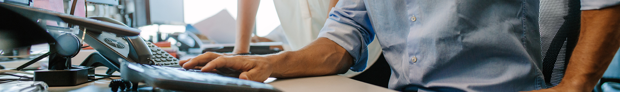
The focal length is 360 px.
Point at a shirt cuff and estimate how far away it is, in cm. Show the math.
Position in the image: (348, 41)
Opposite edges: (327, 19), (366, 61)
Span in pixels = sqrt((366 - 327)**2 + (61 - 19)**2) = 57 px
Real span ~ 13.2 cm
Distance from the camera = focal length * real span / span in pixels = 360 * 13.2 / 57 = 83.4 cm
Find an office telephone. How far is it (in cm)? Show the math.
Position in the image: (123, 49)
Opposite edges: (78, 35), (178, 60)
Span in pixels = sqrt((178 - 78)**2 + (60 - 35)**2) = 103 px
Real span ~ 21.6 cm
Distance from the camera = focal length * real span / span in pixels = 360 * 21.6 / 103 = 75.5 cm
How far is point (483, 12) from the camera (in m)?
0.684
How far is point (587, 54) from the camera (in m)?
0.606
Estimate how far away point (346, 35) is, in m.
0.819
